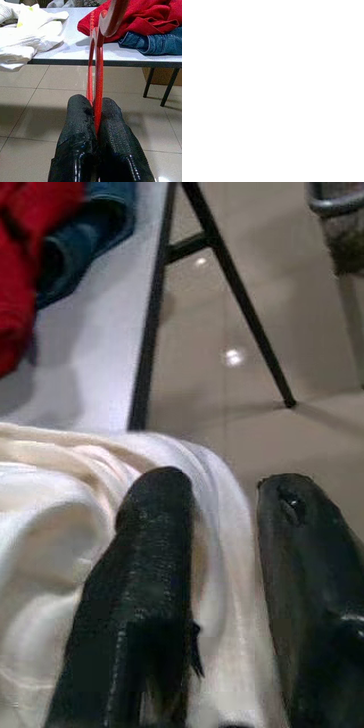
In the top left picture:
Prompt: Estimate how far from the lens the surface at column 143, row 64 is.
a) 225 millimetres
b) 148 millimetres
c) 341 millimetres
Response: c

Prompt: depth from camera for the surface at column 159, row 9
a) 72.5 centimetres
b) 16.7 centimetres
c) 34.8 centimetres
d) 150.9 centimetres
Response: c

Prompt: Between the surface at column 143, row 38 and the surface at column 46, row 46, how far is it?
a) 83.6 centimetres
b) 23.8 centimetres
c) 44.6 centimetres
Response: b

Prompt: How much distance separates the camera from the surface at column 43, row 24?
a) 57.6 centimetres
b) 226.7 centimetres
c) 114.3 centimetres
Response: a

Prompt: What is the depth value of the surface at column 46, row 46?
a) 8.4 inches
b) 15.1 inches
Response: b

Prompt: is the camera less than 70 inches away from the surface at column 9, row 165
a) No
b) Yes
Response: b

